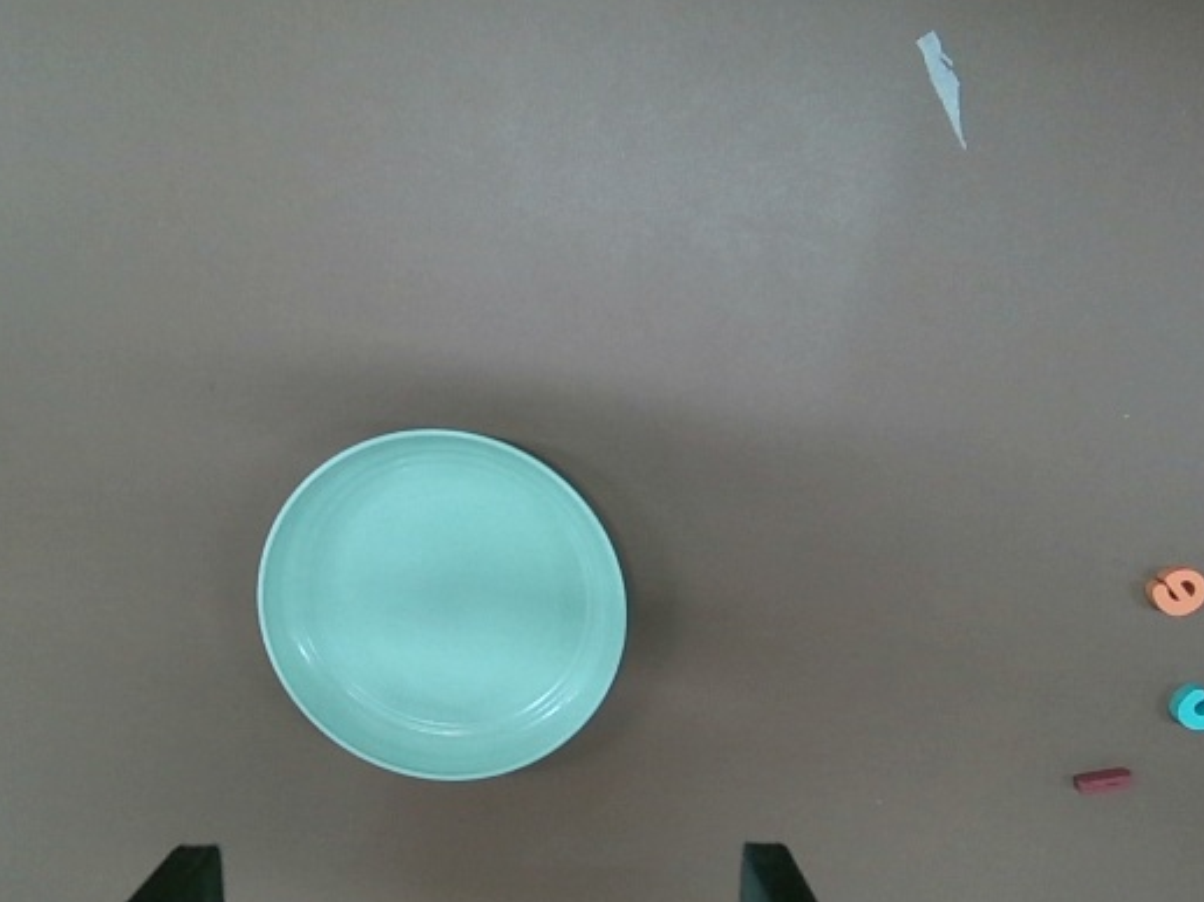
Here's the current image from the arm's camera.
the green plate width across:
195 millimetres
